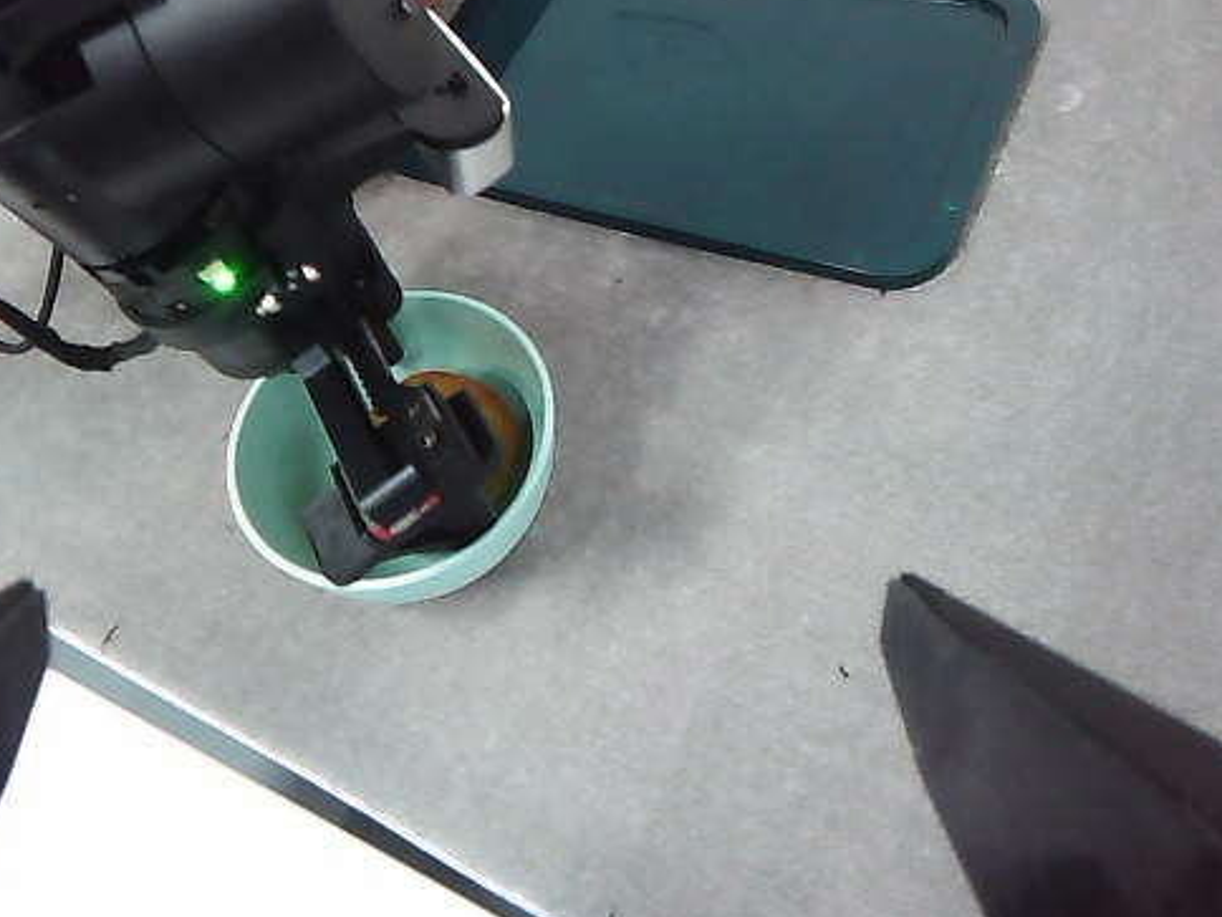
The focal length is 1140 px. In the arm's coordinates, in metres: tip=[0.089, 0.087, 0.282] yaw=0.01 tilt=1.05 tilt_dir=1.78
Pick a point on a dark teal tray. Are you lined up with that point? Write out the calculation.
Dark teal tray: pixel (778, 114)
Going straight down, the gripper lands: below the image
Offset right in the image ≈ 0.059 m
Offset up in the image ≈ 0.328 m
Image right, in the arm's axes = (cos(yaw), sin(yaw)) = (cos(0.01), sin(0.01)) = (1.000, 0.010)
Image up, in the arm's axes = (-sin(yaw), cos(yaw)) = (-0.010, 1.000)
Move = offset right × image right + offset up × image up = 0.059 × (1.000, 0.010) + 0.328 × (-0.010, 1.000) = (0.056, 0.329) m
New position = tip + move = (0.089, 0.087) + (0.056, 0.329) = (0.145, 0.416) m
Distance to move = √(0.056² + 0.329²) = 0.334 m
Lined up (within 0.02 m)? 0.334 ≥ 0.02, so no
